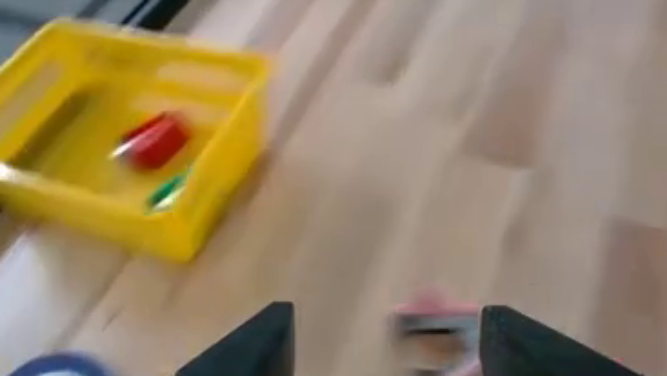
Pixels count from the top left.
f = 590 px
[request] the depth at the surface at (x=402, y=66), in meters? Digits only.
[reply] 0.394
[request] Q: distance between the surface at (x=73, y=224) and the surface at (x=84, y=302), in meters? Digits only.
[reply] 0.049
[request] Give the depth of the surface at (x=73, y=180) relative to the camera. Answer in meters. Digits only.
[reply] 0.353
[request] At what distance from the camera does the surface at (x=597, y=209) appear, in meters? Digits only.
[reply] 0.301
